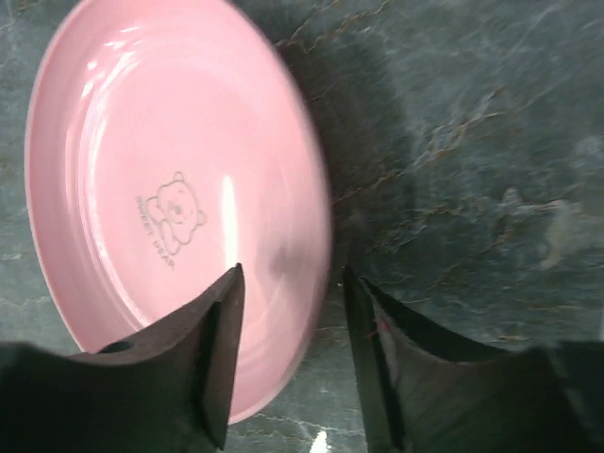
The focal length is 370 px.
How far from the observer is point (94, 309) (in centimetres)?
21.8

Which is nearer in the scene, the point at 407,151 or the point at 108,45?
the point at 407,151

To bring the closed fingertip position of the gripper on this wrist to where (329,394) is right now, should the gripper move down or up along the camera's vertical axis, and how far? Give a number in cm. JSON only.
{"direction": "down", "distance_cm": 5.5}

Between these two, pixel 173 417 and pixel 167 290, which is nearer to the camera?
pixel 173 417

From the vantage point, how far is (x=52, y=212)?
21.9 centimetres

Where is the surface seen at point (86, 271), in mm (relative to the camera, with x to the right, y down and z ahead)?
(-129, 27, 221)

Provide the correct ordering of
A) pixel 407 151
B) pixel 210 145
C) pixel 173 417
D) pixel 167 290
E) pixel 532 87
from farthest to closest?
pixel 167 290 → pixel 210 145 → pixel 407 151 → pixel 532 87 → pixel 173 417

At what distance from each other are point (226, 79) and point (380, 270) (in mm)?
102

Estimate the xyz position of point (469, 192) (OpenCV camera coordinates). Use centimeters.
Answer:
(5.8, -1.2, 12.7)

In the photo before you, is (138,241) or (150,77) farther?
(138,241)

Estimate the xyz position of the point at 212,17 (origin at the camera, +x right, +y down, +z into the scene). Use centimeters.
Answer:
(-3.3, -8.0, 13.9)

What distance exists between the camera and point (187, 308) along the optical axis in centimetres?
10.3

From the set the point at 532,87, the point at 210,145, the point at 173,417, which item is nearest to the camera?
the point at 173,417

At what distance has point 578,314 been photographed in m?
0.117

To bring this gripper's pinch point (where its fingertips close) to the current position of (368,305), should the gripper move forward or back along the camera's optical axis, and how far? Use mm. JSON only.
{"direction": "back", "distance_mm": 45}

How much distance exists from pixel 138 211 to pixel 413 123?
15.1 centimetres

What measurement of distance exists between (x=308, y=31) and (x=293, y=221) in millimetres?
76

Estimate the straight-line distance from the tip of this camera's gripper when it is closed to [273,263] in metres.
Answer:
0.017

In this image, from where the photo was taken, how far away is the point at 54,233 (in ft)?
0.722

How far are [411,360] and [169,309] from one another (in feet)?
0.544

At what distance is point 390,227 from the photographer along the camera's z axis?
14.2cm

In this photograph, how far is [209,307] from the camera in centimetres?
10.2

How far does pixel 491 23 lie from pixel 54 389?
0.143 m

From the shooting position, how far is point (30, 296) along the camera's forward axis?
0.290 m

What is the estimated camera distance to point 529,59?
113 millimetres

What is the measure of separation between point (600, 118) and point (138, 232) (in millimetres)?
206

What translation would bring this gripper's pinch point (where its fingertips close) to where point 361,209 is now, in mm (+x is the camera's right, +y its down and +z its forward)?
(26, -28, -3)
